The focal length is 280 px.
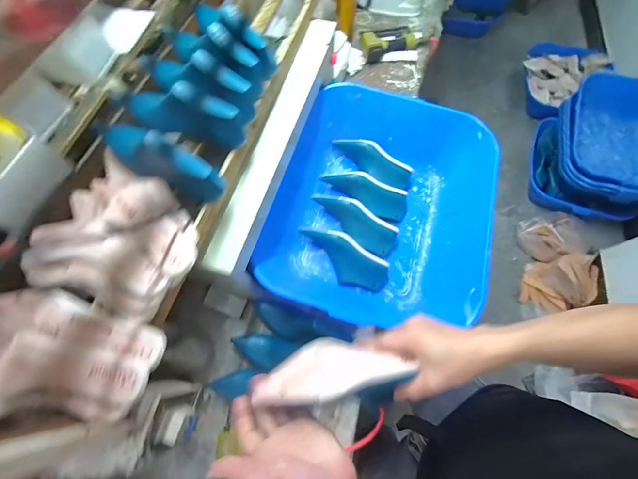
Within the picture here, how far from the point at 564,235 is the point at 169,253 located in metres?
1.645

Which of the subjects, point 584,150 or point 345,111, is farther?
point 584,150

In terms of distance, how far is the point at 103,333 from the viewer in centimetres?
36.0

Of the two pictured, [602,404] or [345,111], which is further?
[602,404]

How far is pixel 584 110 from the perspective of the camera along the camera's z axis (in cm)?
132.6

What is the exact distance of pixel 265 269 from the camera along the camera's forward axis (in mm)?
687

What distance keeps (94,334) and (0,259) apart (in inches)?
10.84

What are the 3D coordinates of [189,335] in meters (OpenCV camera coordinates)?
(-0.298, 0.221, 0.654)

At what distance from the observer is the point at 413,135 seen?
83.0 centimetres

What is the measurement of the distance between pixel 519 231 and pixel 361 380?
143.7 cm

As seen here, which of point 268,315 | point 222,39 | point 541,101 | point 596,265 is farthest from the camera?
point 541,101

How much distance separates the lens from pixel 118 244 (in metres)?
0.392

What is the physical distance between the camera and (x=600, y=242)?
142.1cm

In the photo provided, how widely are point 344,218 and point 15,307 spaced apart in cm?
62.5

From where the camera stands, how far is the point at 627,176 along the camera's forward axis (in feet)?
4.012

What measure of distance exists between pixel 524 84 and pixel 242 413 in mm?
2141

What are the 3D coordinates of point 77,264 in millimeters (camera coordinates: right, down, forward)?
(-324, 34, 380)

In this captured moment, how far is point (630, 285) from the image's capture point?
4.451 ft

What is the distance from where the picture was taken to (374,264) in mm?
703

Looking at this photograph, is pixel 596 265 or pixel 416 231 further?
pixel 596 265

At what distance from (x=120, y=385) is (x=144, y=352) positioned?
0.040 meters

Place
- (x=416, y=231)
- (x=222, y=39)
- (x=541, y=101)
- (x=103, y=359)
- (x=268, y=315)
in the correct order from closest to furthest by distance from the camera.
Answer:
(x=103, y=359)
(x=222, y=39)
(x=268, y=315)
(x=416, y=231)
(x=541, y=101)

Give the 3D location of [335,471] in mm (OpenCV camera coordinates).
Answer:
(17, 236, 288)
